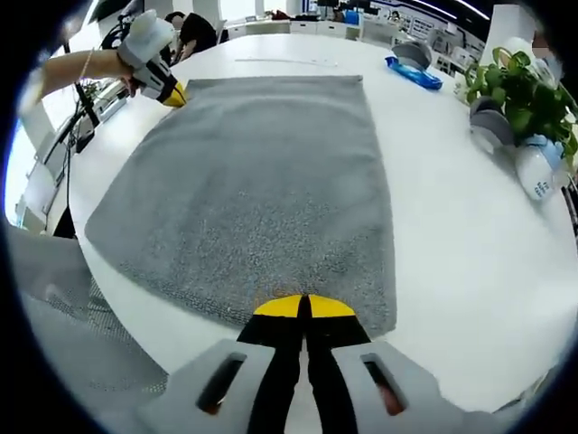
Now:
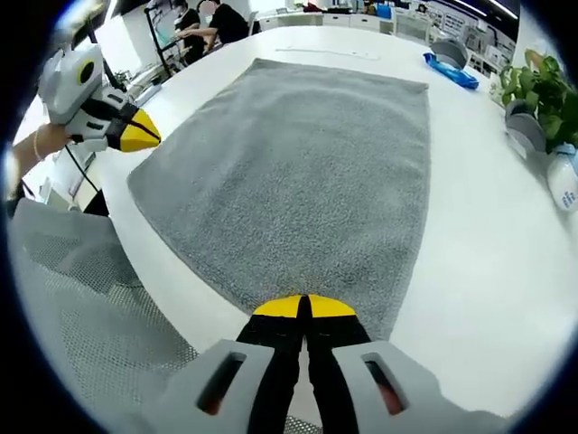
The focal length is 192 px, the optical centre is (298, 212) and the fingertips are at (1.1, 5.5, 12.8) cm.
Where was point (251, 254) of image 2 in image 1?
[237, 273]
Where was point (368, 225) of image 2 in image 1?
[342, 214]
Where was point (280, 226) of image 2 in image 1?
[257, 238]
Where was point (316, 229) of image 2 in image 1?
[293, 231]
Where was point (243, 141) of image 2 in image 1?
[198, 163]
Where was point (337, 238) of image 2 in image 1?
[315, 234]
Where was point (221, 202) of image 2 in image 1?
[191, 229]
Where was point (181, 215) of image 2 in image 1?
[152, 253]
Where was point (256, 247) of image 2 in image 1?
[239, 264]
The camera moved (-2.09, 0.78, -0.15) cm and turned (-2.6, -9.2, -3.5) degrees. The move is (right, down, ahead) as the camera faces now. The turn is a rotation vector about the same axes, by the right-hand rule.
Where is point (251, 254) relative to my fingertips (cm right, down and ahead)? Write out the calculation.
Match in image 1: (237, 273)
Lens distortion: too large to triangulate
Depth: about 14.0 cm
Right of the camera: about -3.6 cm
Down from the camera: about 3.2 cm
From the fingertips = (right, down, depth) - fingertips = (-3.6, 3.2, 14.0) - (1.1, 5.5, 12.8) = (-4.7, -2.3, 1.2) cm
Between the fingers? no
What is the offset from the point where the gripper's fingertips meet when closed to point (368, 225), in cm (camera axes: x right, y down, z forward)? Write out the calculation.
Match in image 1: (342, 214)
Lens distortion: too large to triangulate
Depth: about 14.0 cm
Right of the camera: about 5.4 cm
Down from the camera: about 1.0 cm
From the fingertips = (right, down, depth) - fingertips = (5.4, 1.0, 14.0) - (1.1, 5.5, 12.8) = (4.3, -4.5, 1.2) cm
Between the fingers? no
